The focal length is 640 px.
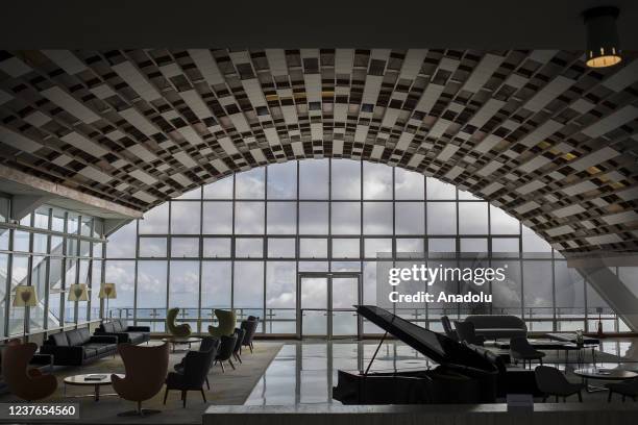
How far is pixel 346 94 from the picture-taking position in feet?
44.9

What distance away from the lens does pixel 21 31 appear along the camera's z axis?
3.80 metres

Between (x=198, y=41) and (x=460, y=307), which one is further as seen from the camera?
(x=460, y=307)

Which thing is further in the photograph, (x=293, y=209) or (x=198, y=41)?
(x=293, y=209)

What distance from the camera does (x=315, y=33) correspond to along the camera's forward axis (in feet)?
12.7

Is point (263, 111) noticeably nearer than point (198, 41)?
No

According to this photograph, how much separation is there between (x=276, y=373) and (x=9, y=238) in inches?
242

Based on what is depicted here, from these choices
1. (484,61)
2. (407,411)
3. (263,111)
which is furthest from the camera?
(263,111)

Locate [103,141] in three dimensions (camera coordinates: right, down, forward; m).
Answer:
(-4.43, -1.47, 13.11)

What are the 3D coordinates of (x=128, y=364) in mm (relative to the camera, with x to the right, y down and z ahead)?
(-2506, 1998, 8398)

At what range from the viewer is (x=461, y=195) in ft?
64.7

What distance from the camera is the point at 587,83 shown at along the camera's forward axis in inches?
408

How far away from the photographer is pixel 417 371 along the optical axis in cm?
790

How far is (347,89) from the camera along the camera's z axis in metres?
13.3

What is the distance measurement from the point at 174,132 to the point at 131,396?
24.0 ft

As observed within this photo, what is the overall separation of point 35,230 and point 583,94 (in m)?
11.5

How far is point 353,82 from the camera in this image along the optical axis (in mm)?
12906

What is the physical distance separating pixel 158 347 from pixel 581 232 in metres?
13.1

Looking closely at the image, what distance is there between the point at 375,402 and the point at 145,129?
8509 mm

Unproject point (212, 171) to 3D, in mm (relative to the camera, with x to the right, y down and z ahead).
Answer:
(-3063, -1180, 18281)

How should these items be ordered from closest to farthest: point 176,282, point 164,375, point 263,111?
point 164,375
point 263,111
point 176,282

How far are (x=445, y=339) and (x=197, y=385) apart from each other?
3696mm

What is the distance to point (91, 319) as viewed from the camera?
59.0ft
